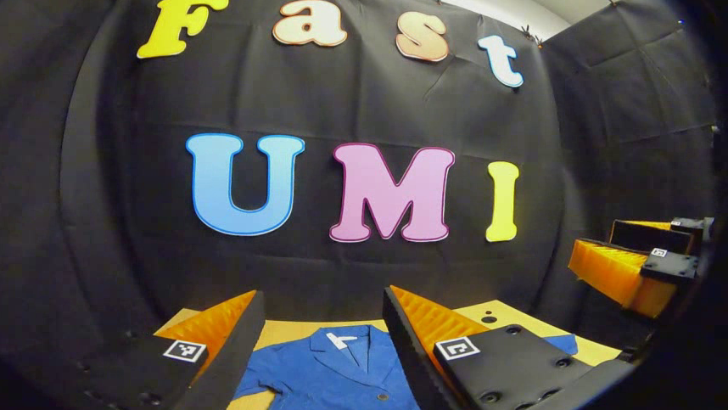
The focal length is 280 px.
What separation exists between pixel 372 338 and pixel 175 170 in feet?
2.52

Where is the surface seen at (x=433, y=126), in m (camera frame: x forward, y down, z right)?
(0.770, -0.259, 0.215)

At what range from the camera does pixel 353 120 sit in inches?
28.49

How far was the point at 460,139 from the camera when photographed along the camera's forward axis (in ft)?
2.58

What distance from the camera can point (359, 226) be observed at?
0.75 meters

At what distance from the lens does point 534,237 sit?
0.88m

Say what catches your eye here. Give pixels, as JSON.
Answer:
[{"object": "blue garment", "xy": [329, 390]}]

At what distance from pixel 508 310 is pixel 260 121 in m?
1.04

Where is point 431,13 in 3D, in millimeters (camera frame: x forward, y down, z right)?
(747, -783, 292)

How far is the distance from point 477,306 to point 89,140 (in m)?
1.42

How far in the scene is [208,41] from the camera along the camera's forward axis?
0.59m

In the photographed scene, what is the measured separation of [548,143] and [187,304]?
1.43 meters

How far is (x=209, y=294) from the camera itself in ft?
2.27

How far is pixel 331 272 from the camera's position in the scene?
0.76m

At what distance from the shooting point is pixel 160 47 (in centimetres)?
53.8

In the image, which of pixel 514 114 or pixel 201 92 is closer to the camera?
pixel 201 92

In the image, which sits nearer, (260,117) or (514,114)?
(260,117)
